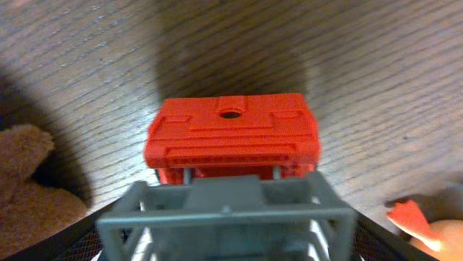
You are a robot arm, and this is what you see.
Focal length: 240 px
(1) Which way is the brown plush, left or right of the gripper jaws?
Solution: left
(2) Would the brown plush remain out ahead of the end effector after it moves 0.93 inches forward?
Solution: no
